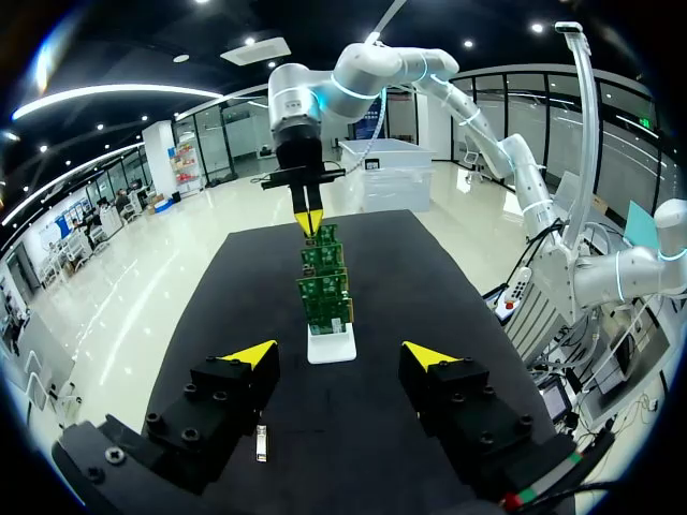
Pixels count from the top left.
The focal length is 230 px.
Input: Work out how far pixel (281, 215) is from the module @ (261, 443). Report lengths in metres. Leave out the unit.
Output: 2.89
Input: So how far away from us is the module @ (261, 443) in this picture (metres)? Leave out the unit.
Output: 0.22
Input: Estimate how far from the lens the stand @ (332, 344) is. Report lengths in metres. Leave out the unit.
Output: 0.36
Input: Please identify which of pixel (424, 162) and pixel (278, 216) is nearest the camera.
Output: pixel (424, 162)
